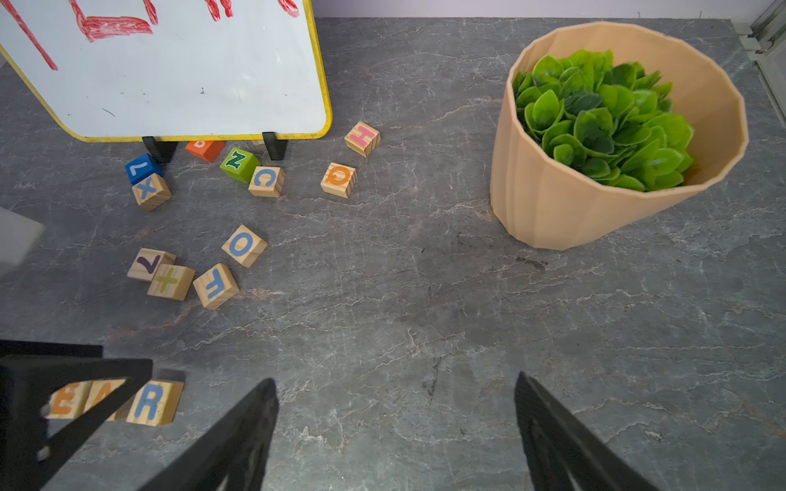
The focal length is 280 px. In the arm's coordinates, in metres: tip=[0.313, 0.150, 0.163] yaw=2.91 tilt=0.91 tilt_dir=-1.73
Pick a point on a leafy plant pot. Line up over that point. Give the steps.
Leafy plant pot: at (552, 207)
Going straight down, the gripper lands at: (412, 387)
Offset right in the picture: about 0.101 m
Offset up in the picture: about 0.105 m
Picture right, in the arm's axes = (cos(yaw), sin(yaw)) = (cos(2.91), sin(2.91)) = (-0.973, 0.230)
Picture up, in the arm's axes = (-sin(yaw), cos(yaw)) = (-0.230, -0.973)
Move = offset right * picture right + offset up * picture up = 0.101 * (-0.973, 0.230) + 0.105 * (-0.230, -0.973) = (-0.122, -0.079) m
Target = tip + move = (0.313, 0.150) + (-0.122, -0.079) = (0.191, 0.071) m
Distance to move = sqrt((-0.122)^2 + (-0.079)^2) = 0.145 m
Lined up before moving (within 0.02 m)? 0.145 >= 0.02, so no
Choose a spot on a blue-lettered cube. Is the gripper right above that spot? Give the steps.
Blue-lettered cube: at (143, 166)
Going straight down, the gripper lands at: (412, 387)
Offset right in the picture: about -0.315 m
Offset up in the picture: about 0.219 m
Picture right, in the arm's axes = (cos(yaw), sin(yaw)) = (cos(2.91), sin(2.91)) = (-0.973, 0.230)
Picture up, in the arm's axes = (-sin(yaw), cos(yaw)) = (-0.230, -0.973)
Move = offset right * picture right + offset up * picture up = -0.315 * (-0.973, 0.230) + 0.219 * (-0.230, -0.973) = (0.256, -0.286) m
Target = tip + move = (0.313, 0.150) + (0.256, -0.286) = (0.569, -0.136) m
Distance to move = sqrt(0.256^2 + (-0.286)^2) = 0.384 m
Lined up (within 0.02 m)? 0.384 >= 0.02, so no
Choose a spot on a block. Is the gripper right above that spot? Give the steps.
Block: at (244, 246)
Going straight down, the gripper lands at: (412, 387)
Offset right in the picture: about -0.166 m
Offset up in the picture: about 0.118 m
Picture right, in the arm's axes = (cos(yaw), sin(yaw)) = (cos(2.91), sin(2.91)) = (-0.973, 0.230)
Picture up, in the arm's axes = (-sin(yaw), cos(yaw)) = (-0.230, -0.973)
Move = offset right * picture right + offset up * picture up = -0.166 * (-0.973, 0.230) + 0.118 * (-0.230, -0.973) = (0.134, -0.153) m
Target = tip + move = (0.313, 0.150) + (0.134, -0.153) = (0.447, -0.003) m
Distance to move = sqrt(0.134^2 + (-0.153)^2) = 0.203 m
Lined up (within 0.02 m)? 0.203 >= 0.02, so no
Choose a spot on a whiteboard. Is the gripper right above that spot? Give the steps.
Whiteboard: at (165, 68)
Going straight down, the gripper lands at: (412, 387)
Offset right in the picture: about -0.243 m
Offset up in the picture: about 0.272 m
Picture right, in the arm's axes = (cos(yaw), sin(yaw)) = (cos(2.91), sin(2.91)) = (-0.973, 0.230)
Picture up, in the arm's axes = (-sin(yaw), cos(yaw)) = (-0.230, -0.973)
Move = offset right * picture right + offset up * picture up = -0.243 * (-0.973, 0.230) + 0.272 * (-0.230, -0.973) = (0.174, -0.321) m
Target = tip + move = (0.313, 0.150) + (0.174, -0.321) = (0.487, -0.171) m
Distance to move = sqrt(0.174^2 + (-0.321)^2) = 0.365 m
Lined up (within 0.02 m)? 0.365 >= 0.02, so no
